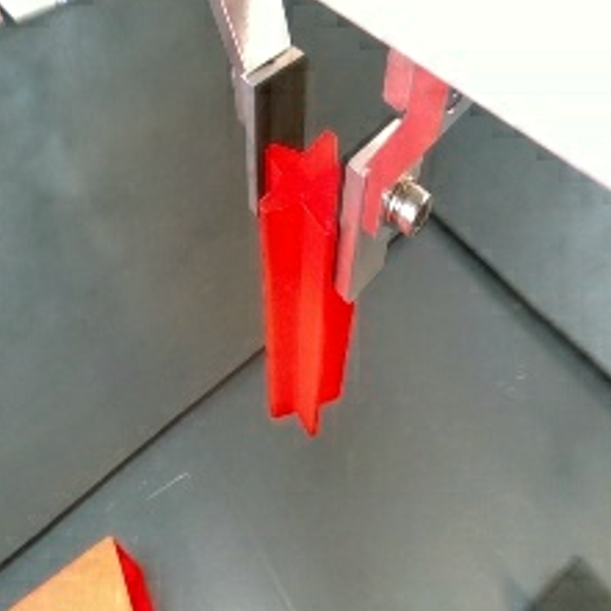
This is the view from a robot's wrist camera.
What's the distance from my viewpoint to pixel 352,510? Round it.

0.28 metres

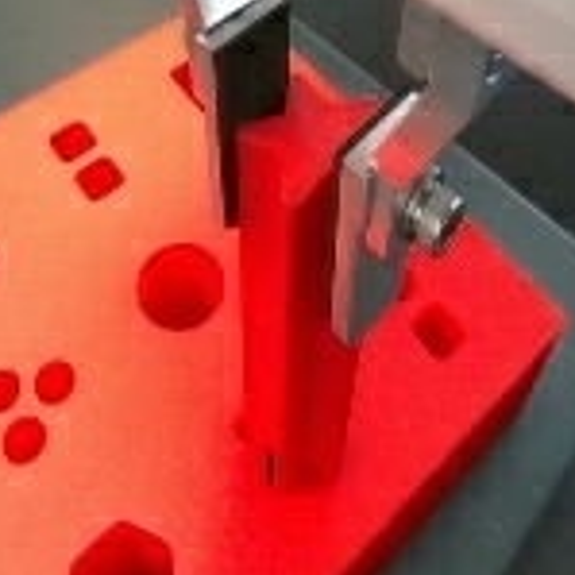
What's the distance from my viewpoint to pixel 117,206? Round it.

0.27 metres

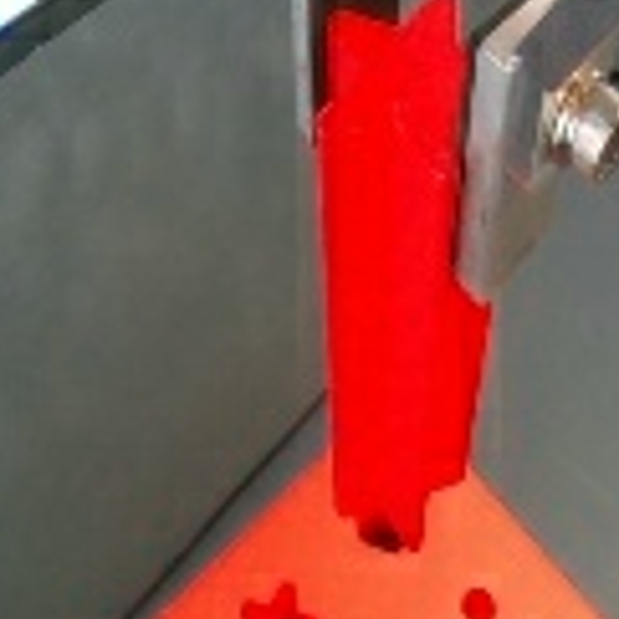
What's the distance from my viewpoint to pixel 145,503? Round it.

0.43 metres

